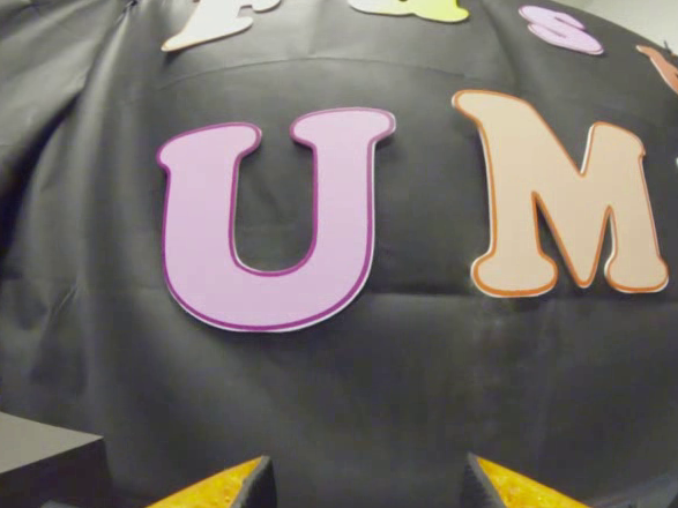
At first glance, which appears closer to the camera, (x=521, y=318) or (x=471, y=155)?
(x=521, y=318)

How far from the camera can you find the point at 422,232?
1.404 feet

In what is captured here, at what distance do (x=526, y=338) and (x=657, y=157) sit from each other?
1.526 ft

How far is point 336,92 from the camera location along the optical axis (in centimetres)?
49.5

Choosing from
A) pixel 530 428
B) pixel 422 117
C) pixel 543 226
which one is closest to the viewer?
pixel 530 428

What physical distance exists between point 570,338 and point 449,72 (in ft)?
1.548

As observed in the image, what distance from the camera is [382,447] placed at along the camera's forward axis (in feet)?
1.202

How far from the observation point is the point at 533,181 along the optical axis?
1.416ft

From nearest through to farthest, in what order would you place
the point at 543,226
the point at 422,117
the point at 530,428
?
the point at 530,428 → the point at 543,226 → the point at 422,117

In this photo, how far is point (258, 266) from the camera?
0.432 meters

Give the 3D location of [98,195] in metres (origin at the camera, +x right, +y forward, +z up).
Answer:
(-0.354, 0.474, 0.115)

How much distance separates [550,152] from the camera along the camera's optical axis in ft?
1.458

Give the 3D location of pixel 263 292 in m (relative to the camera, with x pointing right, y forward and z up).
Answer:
(-0.085, 0.421, -0.048)

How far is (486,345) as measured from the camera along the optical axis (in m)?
0.389

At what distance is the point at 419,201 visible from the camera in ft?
1.439

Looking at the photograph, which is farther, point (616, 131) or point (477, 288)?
point (616, 131)

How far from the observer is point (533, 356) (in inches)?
15.01

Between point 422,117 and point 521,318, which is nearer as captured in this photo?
point 521,318

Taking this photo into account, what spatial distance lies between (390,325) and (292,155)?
0.885ft

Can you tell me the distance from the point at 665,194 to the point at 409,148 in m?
0.431

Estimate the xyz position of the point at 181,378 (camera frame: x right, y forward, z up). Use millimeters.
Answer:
(-194, 406, -162)

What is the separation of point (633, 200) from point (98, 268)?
2.497ft

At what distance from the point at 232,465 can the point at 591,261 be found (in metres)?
0.534
